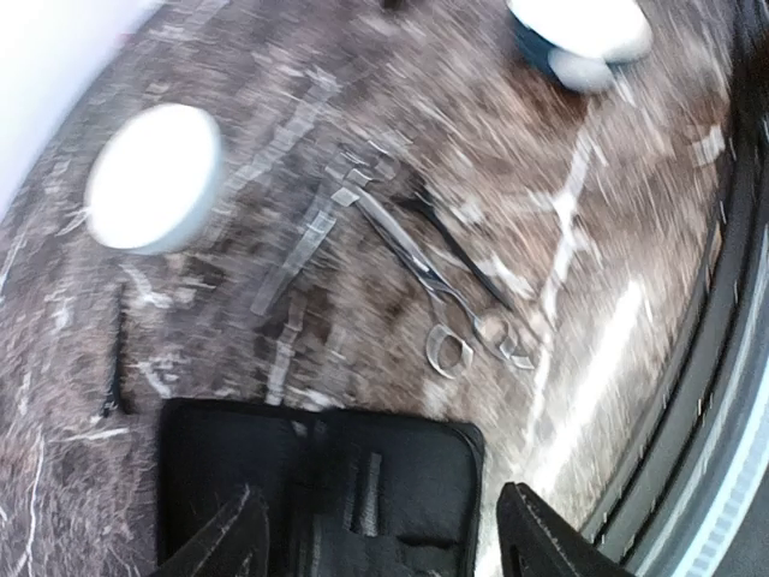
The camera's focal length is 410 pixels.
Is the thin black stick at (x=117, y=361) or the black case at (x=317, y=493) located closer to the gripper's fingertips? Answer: The black case
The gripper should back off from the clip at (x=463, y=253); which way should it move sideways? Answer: Left
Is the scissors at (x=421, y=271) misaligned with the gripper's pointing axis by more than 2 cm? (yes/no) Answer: Yes
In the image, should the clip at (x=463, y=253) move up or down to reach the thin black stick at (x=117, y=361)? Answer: Down
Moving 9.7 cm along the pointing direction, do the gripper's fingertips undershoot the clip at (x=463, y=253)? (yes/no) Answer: Yes
